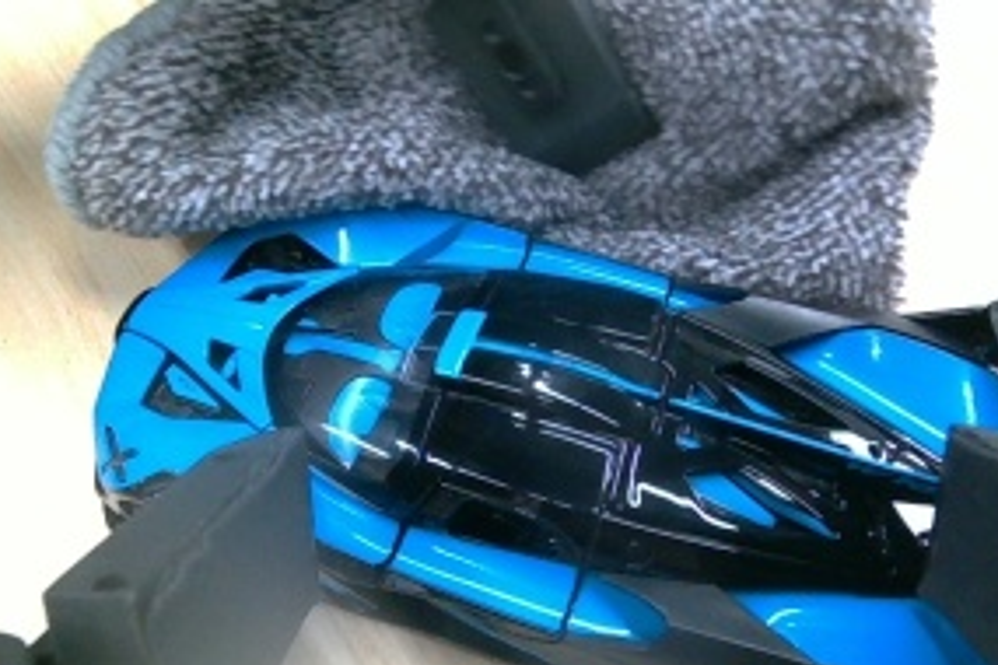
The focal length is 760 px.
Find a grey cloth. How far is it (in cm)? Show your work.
Position in the image: (257, 110)
Endpoints: (50, 154), (919, 154)
Size in pixels = 919 − 50 = 869 px
True size ≈ 14.5 cm
Depth = focal length × true size / size in pixels = 760 × 14.5 / 869 = 12.7 cm
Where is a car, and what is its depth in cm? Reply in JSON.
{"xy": [628, 449], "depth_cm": 9.8}
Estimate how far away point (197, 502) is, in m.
0.07
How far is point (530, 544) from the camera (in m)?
0.10
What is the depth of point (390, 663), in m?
0.12
